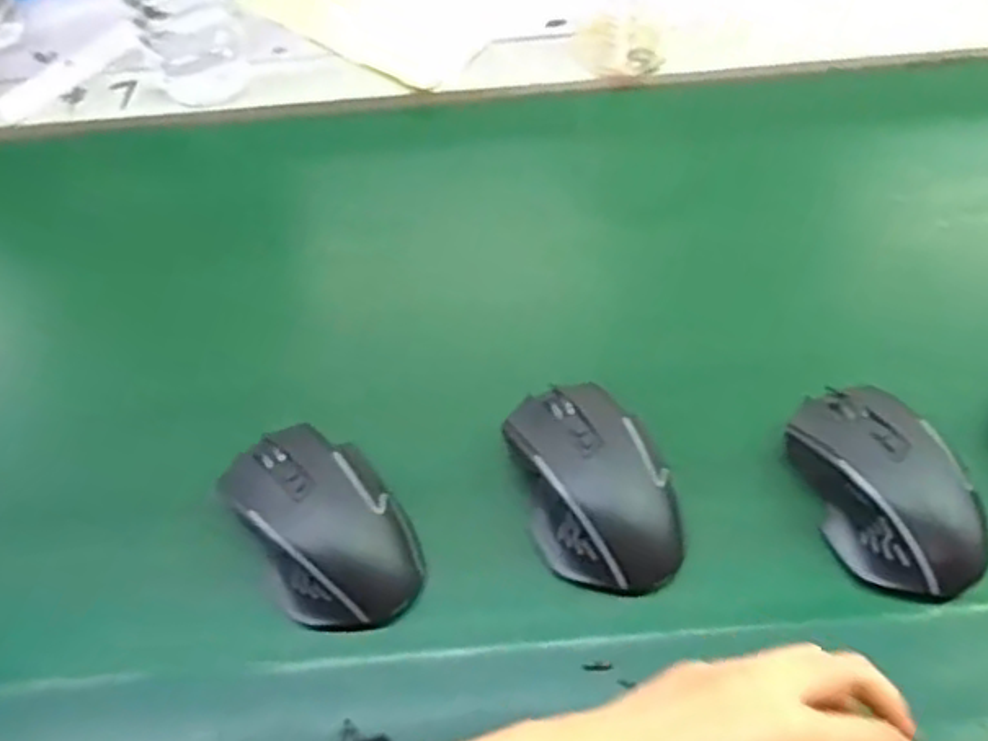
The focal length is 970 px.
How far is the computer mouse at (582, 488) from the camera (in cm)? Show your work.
Endpoints: (565, 385), (629, 595)
True size ≈ 11.1 cm
Size in the image = √((629 - 565)² + (595 - 385)²) = 220 px
Distance = focal length × true size / size in the image = 970 × 11.1 / 220 = 48.9 cm
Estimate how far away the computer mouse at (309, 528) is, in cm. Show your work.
Endpoints: (271, 433), (383, 626)
True size ≈ 11.1 cm
Size in the image = √((383 - 271)² + (626 - 433)²) = 223 px
Distance = focal length × true size / size in the image = 970 × 11.1 / 223 = 48.3 cm
